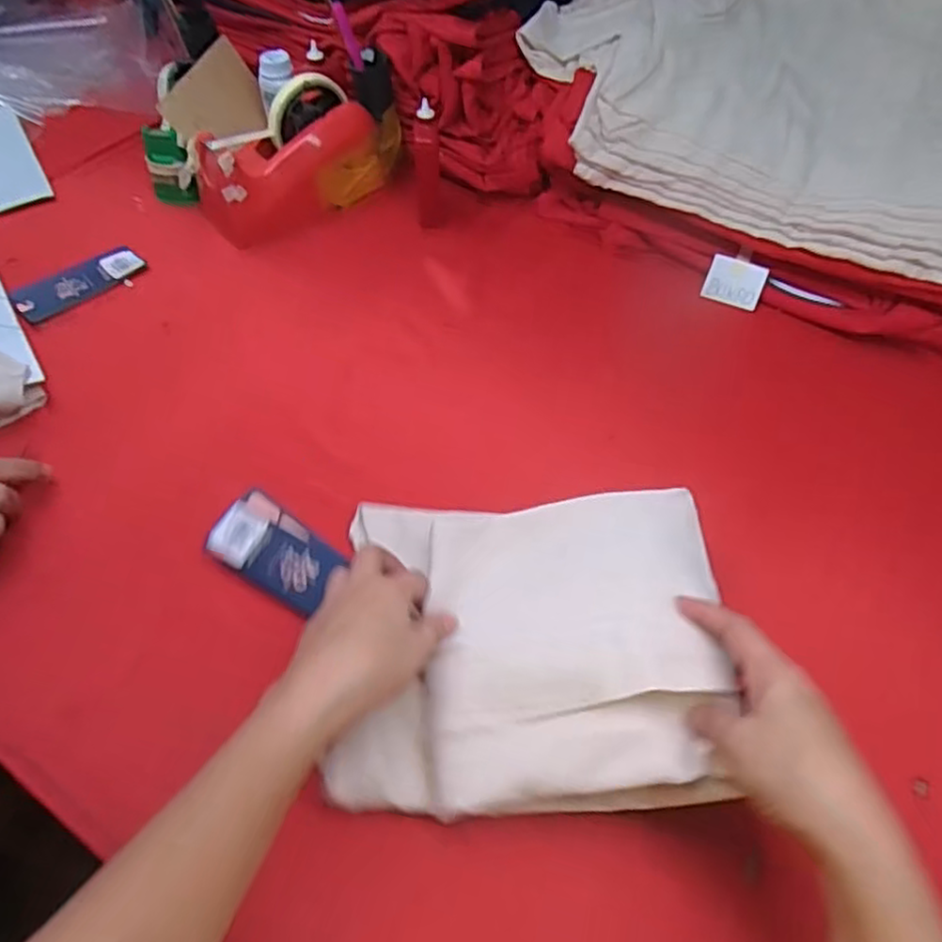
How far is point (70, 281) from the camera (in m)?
0.657
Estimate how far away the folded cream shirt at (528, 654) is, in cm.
43.9
